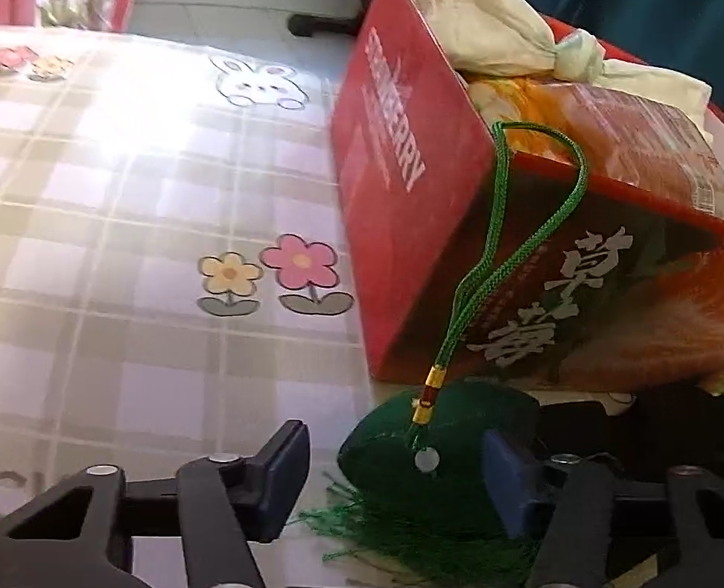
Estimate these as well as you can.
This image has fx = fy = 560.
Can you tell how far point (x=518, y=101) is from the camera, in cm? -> Somewhere near 28.8 cm.
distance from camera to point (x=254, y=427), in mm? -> Its depth is about 221 mm.
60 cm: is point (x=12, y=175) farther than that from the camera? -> no
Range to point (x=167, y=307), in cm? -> Point (x=167, y=307) sits about 24.6 cm away.
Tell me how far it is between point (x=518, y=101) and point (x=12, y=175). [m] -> approx 0.288 m
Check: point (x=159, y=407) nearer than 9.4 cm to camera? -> no
